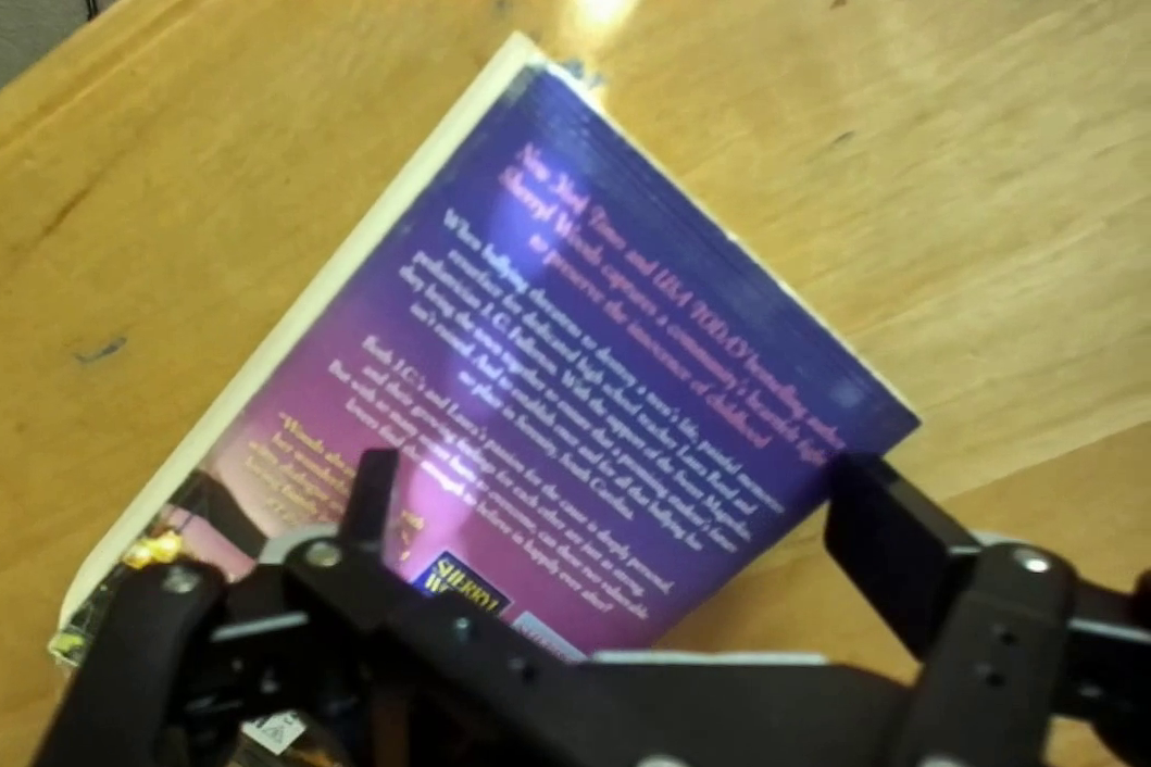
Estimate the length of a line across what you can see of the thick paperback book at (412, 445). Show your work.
Actual span ≈ 10.7 cm
Edges: (271, 330), (653, 640)
Span in pixels = √((653 − 271)² + (640 − 330)²) = 492 px
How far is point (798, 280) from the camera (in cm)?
17.5
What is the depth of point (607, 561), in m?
0.169
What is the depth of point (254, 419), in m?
0.161
